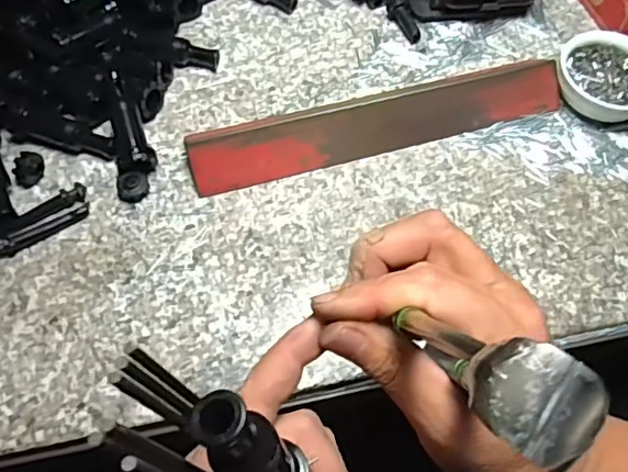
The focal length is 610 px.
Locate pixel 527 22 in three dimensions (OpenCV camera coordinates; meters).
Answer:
(0.174, -0.174, 0.477)

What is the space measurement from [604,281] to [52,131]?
0.366m

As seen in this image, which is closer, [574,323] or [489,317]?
[489,317]

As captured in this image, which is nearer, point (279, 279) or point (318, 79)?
point (279, 279)

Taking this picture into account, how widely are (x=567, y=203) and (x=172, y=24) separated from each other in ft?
1.016

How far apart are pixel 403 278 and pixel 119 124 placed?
0.253 meters

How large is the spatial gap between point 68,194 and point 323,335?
0.235m

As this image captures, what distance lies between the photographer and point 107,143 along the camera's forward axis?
1.336ft

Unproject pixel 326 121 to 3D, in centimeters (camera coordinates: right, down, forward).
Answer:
(1.0, -7.6, 40.3)

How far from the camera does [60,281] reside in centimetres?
37.2

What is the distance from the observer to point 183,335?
0.355 metres

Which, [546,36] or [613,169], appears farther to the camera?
[546,36]

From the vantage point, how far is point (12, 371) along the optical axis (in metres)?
0.347

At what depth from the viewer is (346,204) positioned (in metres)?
0.395

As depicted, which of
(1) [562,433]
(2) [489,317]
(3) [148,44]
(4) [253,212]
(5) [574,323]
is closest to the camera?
(1) [562,433]

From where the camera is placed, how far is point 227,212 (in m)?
0.393

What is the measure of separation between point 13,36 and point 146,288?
197 mm

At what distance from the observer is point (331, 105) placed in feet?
1.414

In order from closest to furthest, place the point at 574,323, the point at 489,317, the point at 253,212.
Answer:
the point at 489,317
the point at 574,323
the point at 253,212

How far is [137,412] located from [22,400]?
0.195 ft

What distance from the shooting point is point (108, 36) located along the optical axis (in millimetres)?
438

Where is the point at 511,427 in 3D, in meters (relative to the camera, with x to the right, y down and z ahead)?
(0.035, 0.034, 0.108)

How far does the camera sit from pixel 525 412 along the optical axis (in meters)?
0.108
